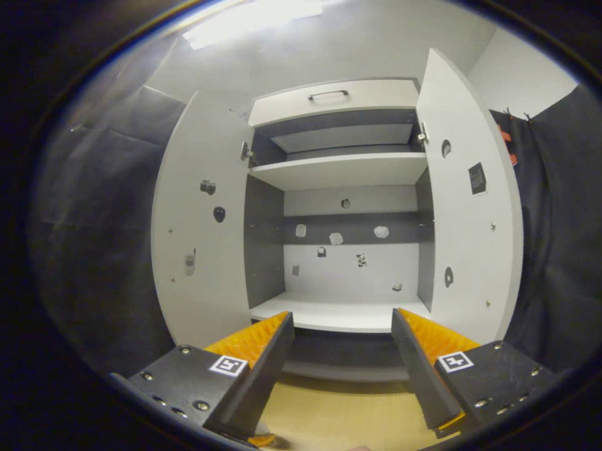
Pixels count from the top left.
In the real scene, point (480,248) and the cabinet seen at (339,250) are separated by 54.6 centimeters, point to point.
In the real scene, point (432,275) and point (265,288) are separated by 51.0 centimeters, point to point.
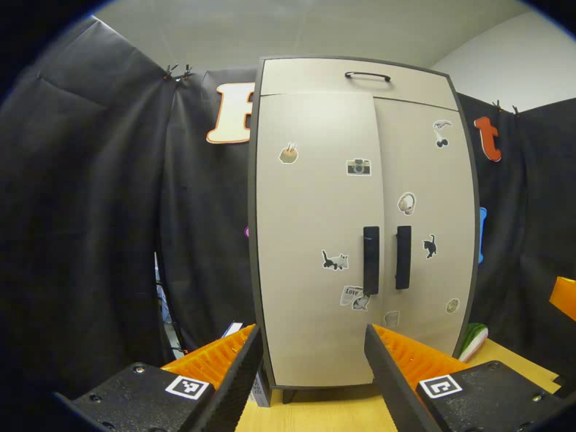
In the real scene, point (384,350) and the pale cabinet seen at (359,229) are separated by 34.7 centimeters, point to point.
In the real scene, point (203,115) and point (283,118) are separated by 53.1 centimeters, point to point.
